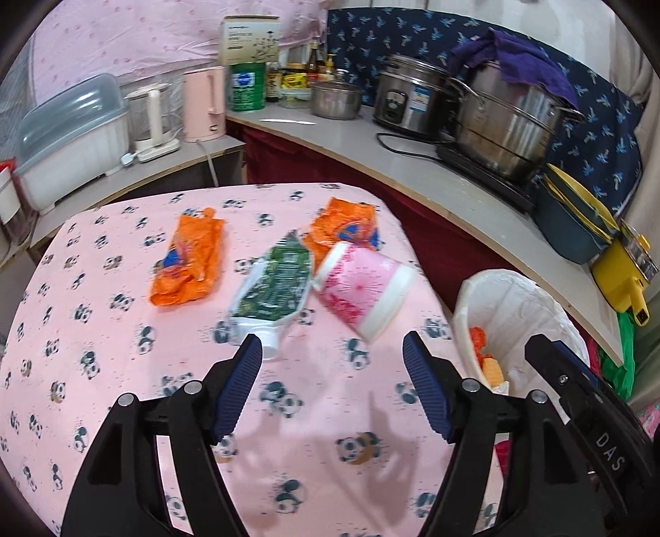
I'd like to know which is nearer the camera: the spot at pixel x=133, y=266 or the spot at pixel x=137, y=167. Format: JSON
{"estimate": "spot at pixel x=133, y=266"}
Give me the range from the camera to the spot at pixel x=167, y=204. I need it in cm. Format: JSON
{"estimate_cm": 37.0}
What's the distance from my viewpoint to the spot at pixel x=371, y=172? I need it in cm. Format: JSON
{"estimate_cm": 46.6}
distance camera the spot at pixel x=534, y=188
I need it in cm. Format: JSON
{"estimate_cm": 48.3}
